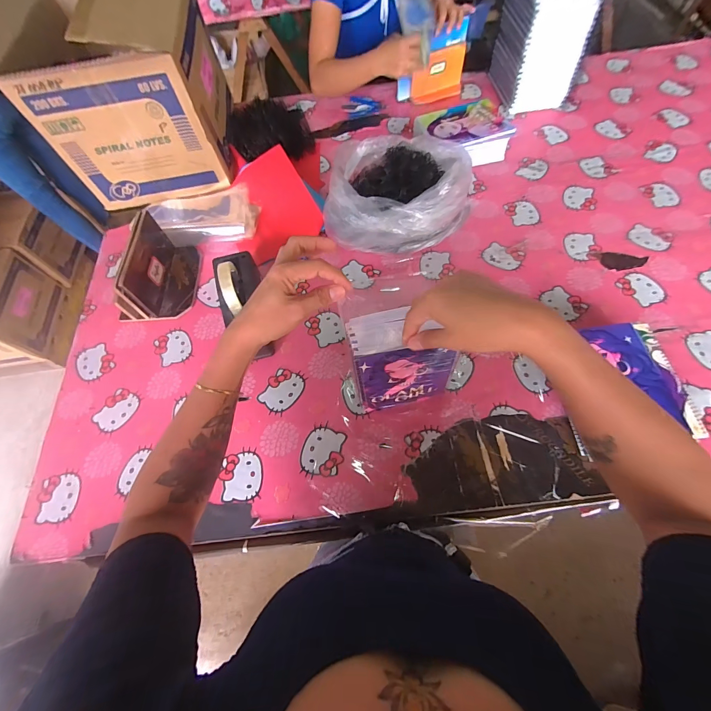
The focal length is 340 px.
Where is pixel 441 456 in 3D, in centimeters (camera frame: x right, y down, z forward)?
(14.5, 17.1, 57.2)

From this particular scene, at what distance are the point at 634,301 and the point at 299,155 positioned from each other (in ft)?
2.90

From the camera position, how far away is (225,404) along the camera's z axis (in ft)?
1.22

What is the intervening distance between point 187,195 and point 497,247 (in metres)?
0.82

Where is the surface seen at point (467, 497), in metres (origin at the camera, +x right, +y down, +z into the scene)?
(0.179, 0.227, 0.542)

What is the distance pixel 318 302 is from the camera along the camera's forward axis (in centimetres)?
37.1

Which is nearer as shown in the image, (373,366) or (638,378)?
(373,366)

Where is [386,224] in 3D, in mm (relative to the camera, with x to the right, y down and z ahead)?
(62, -260, 670)

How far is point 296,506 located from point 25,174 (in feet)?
6.43

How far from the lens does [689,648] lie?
19.2 cm

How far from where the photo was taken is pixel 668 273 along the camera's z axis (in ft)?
2.30

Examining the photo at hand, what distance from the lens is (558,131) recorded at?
926 millimetres

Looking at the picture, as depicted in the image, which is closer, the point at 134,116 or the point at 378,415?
the point at 378,415

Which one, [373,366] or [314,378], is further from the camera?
[314,378]

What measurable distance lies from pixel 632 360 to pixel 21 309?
91.34 inches

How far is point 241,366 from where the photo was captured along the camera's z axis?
367 millimetres

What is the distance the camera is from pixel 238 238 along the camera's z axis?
2.698 ft

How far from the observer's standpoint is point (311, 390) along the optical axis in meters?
0.64

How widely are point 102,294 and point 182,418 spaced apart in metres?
0.62

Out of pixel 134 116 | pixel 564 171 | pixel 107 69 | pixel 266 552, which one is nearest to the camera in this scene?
pixel 107 69

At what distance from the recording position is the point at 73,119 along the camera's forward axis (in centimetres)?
72.2

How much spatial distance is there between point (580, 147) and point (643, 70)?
45.6 centimetres

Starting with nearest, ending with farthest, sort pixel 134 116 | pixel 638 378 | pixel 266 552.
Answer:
pixel 638 378 < pixel 134 116 < pixel 266 552
